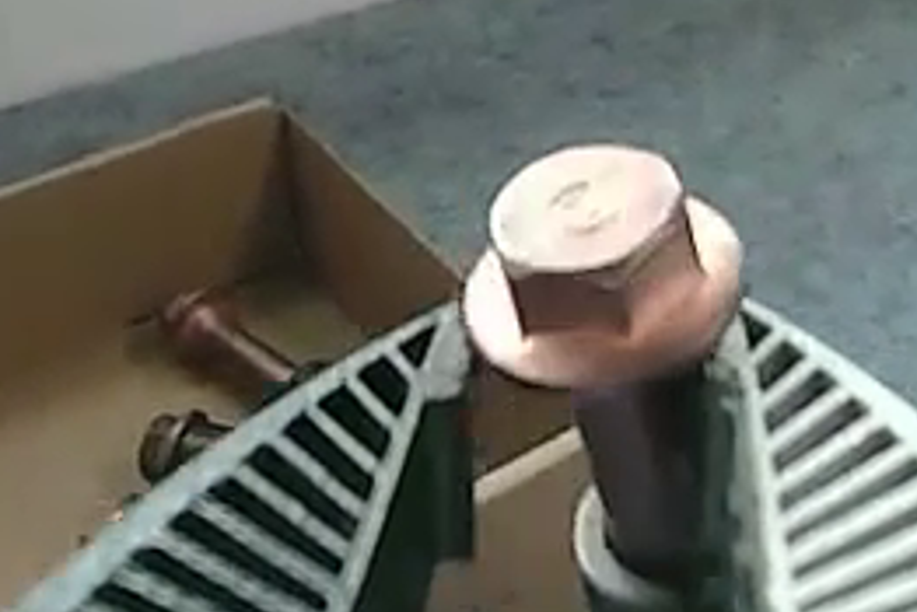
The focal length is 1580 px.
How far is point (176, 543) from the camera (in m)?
0.095
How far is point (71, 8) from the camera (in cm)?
50.4
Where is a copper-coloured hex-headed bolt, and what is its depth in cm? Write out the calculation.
Pixel: (589, 246)
Edge pixels: (472, 334), (696, 371)
Span in pixels = sqrt((696 - 472)^2 + (371 - 334)^2) = 227 px
Actual span: about 1.7 cm
Depth = focal length * actual span / span in pixels = 1580 * 1.7 / 227 = 11.8 cm
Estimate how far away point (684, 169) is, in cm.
46.6
